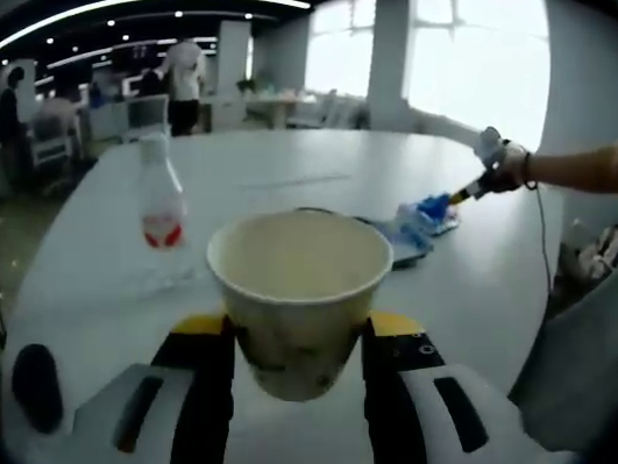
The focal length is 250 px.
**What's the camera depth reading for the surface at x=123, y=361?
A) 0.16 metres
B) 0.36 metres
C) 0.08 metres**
A

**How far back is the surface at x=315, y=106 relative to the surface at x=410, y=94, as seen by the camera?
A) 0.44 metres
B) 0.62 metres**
A

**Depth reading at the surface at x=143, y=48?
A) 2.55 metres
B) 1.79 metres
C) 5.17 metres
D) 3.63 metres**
B

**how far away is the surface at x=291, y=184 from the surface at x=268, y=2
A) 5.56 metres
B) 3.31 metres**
A

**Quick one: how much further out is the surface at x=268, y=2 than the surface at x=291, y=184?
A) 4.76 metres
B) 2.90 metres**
B

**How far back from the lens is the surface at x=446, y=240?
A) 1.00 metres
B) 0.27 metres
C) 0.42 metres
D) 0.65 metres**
C

